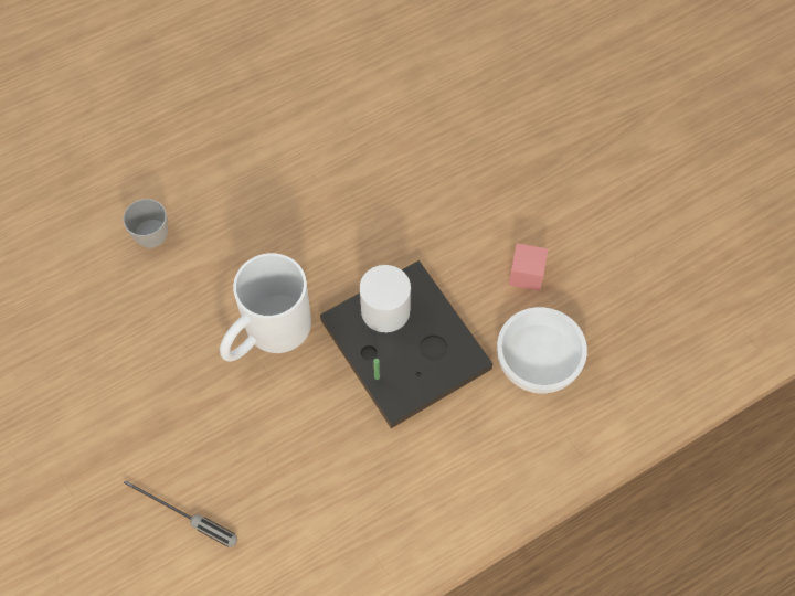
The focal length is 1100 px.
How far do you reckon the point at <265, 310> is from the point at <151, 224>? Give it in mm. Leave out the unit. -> 167
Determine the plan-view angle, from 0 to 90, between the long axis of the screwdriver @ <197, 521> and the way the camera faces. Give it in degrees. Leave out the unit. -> 62
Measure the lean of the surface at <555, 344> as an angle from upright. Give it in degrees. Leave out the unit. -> 90
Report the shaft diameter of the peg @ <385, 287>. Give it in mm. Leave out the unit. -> 51
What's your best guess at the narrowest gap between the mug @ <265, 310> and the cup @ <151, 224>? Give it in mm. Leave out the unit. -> 122
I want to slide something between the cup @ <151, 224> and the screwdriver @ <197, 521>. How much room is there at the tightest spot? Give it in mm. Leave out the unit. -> 258
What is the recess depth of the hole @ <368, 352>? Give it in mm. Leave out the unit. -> 8
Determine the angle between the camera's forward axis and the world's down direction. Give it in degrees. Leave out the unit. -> 26
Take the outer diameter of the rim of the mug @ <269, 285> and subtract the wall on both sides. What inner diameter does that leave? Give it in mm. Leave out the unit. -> 66
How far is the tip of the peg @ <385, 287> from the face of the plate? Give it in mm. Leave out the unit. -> 53
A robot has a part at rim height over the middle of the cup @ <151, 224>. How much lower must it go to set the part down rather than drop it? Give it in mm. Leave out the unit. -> 34
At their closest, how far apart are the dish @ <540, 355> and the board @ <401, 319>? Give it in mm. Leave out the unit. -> 6
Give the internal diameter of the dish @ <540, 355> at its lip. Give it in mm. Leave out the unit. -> 81
